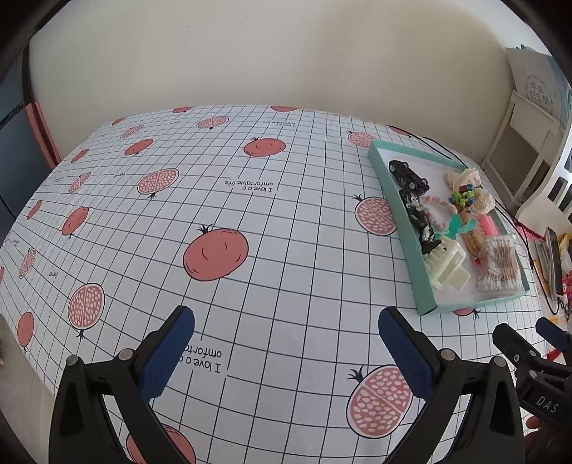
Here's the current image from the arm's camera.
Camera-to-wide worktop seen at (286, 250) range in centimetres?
22.5 cm

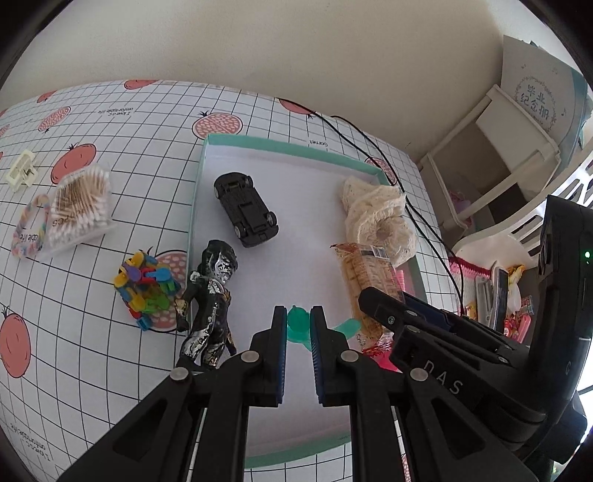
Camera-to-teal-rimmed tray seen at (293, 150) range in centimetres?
24.1 cm

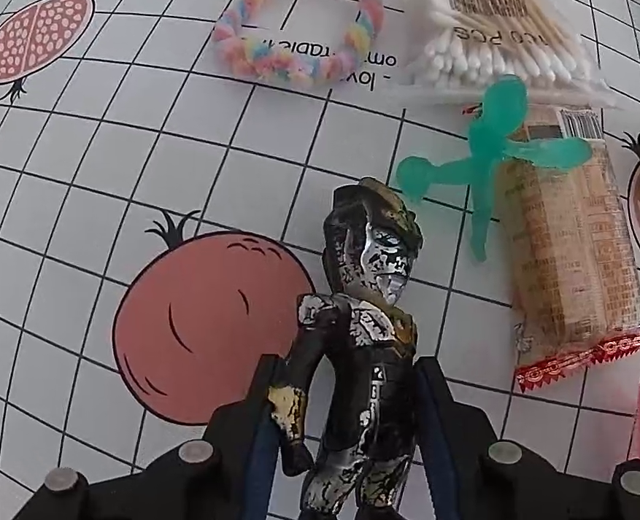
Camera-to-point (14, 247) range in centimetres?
14.8 cm

